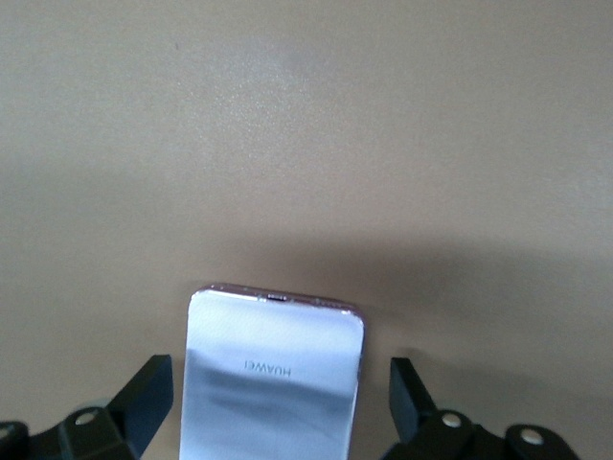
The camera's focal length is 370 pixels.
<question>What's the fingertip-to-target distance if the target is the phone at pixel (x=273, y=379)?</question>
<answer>0.4 inches.</answer>
